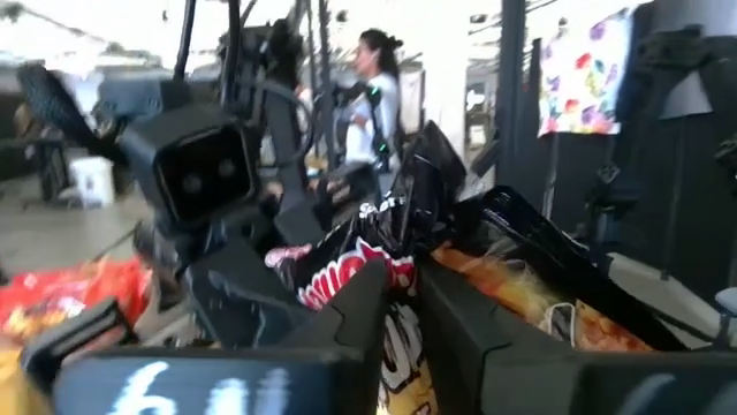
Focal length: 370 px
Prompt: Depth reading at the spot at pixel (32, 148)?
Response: 4.480 m.

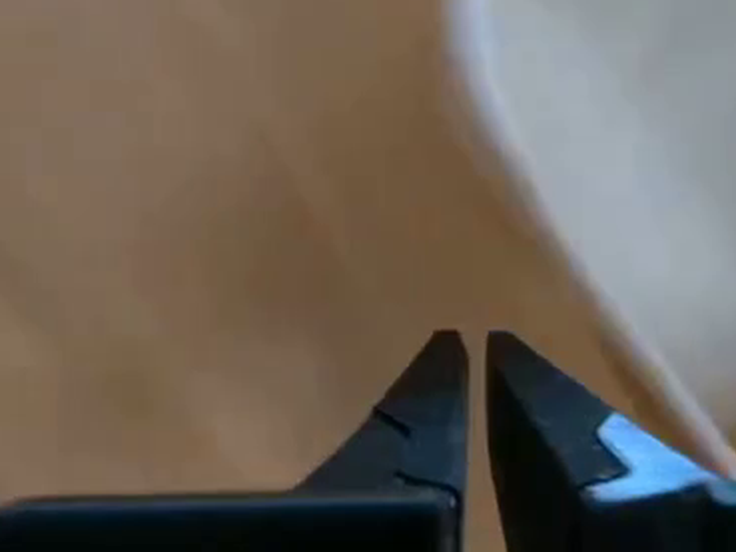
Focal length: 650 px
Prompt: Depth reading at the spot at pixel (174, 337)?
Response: 0.149 m.

